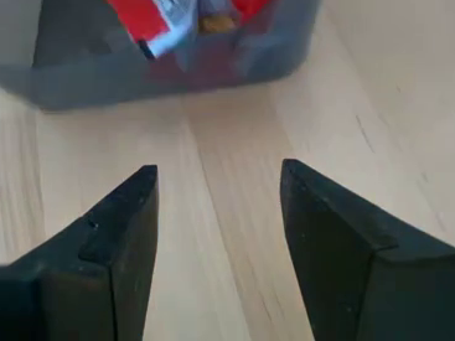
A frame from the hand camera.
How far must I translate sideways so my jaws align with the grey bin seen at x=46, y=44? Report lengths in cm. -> left by 10.2
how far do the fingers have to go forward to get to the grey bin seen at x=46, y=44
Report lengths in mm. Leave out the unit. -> 184
